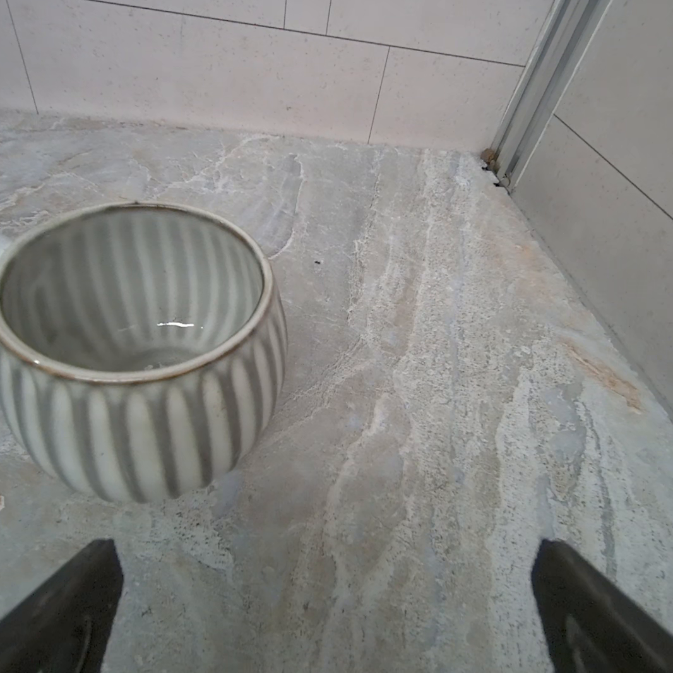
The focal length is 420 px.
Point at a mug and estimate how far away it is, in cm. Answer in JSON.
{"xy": [127, 314], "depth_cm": 18.2}
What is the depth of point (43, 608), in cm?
7.1
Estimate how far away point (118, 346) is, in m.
0.184
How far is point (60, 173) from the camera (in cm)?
30.0
